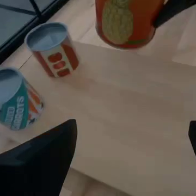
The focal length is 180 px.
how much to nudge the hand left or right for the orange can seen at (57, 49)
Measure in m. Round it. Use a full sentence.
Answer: Compared with the fingertips, the orange can seen at (57, 49) sits off to the side by 0.10 m to the left.
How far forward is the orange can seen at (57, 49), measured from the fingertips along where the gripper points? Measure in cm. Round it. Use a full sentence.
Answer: The along-axis distance from the fingertips to the orange can seen at (57, 49) works out to 16 cm.
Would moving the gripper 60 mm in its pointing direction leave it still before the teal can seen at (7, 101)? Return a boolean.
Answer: true
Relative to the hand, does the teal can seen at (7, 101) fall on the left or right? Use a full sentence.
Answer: The teal can seen at (7, 101) lies to the gripper's left.
